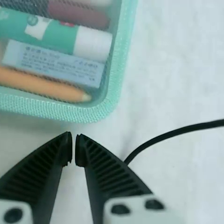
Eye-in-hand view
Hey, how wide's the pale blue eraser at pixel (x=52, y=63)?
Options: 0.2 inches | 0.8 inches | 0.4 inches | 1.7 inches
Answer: 0.8 inches
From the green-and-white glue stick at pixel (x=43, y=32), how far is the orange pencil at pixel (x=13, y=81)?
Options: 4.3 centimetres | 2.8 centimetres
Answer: 4.3 centimetres
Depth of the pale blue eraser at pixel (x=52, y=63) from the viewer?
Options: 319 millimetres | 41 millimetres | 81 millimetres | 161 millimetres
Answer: 161 millimetres
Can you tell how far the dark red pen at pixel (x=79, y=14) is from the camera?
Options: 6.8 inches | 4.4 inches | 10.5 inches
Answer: 6.8 inches
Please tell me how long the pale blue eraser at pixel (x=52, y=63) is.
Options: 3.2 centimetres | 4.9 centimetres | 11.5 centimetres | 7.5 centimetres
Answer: 7.5 centimetres
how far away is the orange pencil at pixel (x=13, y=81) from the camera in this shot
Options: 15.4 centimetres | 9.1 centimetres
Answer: 15.4 centimetres
